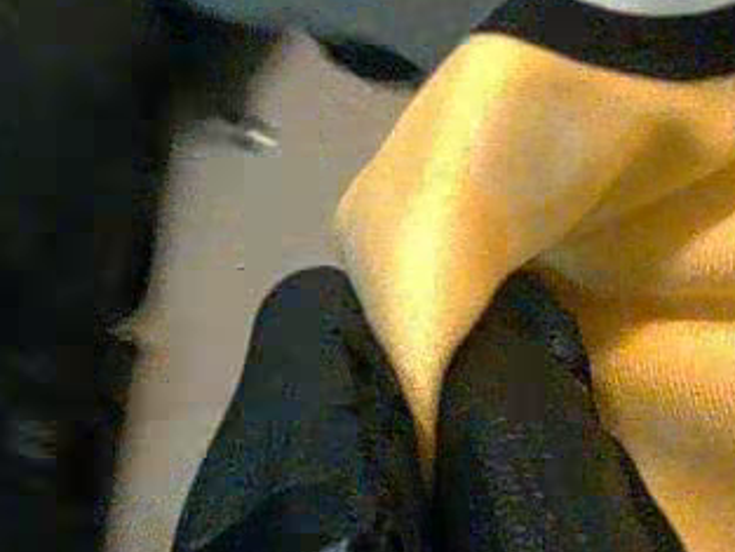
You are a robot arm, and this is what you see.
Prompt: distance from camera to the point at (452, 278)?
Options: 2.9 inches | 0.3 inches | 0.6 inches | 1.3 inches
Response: 2.9 inches

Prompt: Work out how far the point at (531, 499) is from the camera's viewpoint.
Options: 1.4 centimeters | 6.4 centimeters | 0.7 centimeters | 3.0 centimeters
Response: 6.4 centimeters

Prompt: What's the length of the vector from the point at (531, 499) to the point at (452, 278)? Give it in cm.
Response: 1.7 centimeters

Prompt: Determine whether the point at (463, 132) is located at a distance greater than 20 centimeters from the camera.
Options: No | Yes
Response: No

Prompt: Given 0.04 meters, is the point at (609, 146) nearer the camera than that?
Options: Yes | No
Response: No

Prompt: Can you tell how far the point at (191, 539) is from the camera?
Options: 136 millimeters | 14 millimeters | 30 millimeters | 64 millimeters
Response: 64 millimeters

